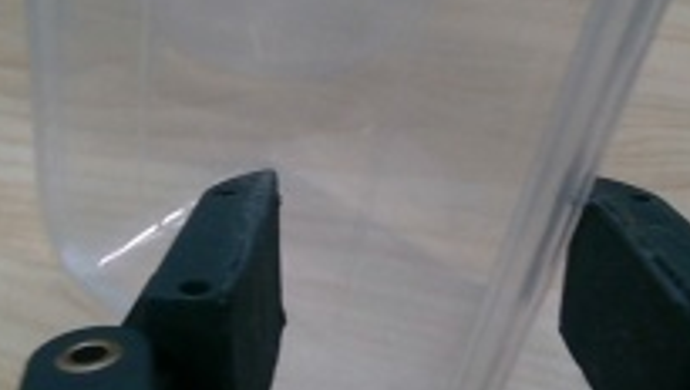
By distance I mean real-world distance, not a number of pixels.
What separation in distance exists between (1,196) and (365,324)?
110 millimetres

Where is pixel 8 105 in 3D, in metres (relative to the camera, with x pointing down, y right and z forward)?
(-0.028, -0.106, 0.234)

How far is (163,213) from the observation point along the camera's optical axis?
0.197 meters

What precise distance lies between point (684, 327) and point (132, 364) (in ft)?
0.175

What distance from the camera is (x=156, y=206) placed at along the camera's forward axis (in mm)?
198

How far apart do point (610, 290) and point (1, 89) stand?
0.702ft

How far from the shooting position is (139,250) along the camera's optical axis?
0.189 m

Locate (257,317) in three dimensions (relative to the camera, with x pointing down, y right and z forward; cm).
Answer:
(1.4, -1.0, 8.5)

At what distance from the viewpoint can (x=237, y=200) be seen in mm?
96

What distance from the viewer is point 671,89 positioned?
23.7 cm

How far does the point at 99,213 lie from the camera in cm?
19.6

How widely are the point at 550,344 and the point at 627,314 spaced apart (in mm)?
92

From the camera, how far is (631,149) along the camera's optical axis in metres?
0.217

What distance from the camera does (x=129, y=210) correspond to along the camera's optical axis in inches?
7.76

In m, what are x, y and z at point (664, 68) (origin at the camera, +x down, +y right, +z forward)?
(-0.043, 0.108, 0.245)

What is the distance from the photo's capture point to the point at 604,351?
0.292 feet
